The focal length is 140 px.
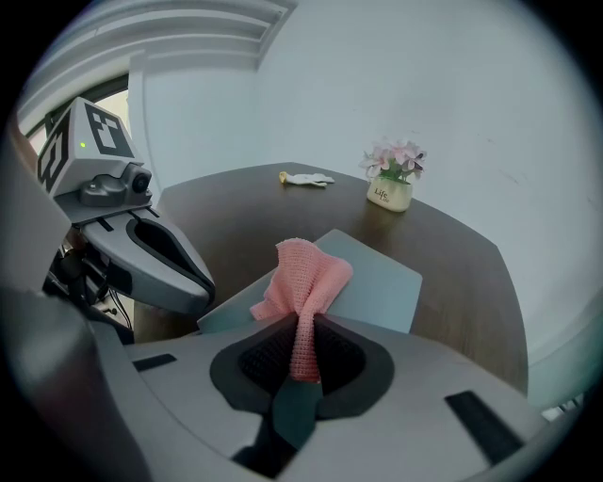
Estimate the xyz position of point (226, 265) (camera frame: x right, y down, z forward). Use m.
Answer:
(-0.108, 0.031, 0.186)

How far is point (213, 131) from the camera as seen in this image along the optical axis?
857 mm

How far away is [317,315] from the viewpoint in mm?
102

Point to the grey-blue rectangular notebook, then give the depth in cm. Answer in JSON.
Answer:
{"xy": [382, 283], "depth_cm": 15.6}

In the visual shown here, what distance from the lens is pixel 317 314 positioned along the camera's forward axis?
0.338ft

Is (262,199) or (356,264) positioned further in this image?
(262,199)

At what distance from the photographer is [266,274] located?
176 mm

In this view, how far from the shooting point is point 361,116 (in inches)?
20.28

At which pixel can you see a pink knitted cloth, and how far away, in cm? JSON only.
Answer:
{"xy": [307, 278], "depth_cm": 11.9}

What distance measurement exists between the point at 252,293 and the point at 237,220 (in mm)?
191

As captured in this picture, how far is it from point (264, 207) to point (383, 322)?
0.320 meters

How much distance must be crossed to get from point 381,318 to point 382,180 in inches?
14.36

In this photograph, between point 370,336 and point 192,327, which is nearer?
point 370,336

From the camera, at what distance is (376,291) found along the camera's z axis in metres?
0.148

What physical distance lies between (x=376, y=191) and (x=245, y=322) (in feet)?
1.412

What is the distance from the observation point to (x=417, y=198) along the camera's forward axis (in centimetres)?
49.4

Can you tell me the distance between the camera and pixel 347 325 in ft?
0.270

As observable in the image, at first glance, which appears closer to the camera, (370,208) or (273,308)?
(273,308)

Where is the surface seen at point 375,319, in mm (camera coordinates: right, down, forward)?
(71, 75, 122)
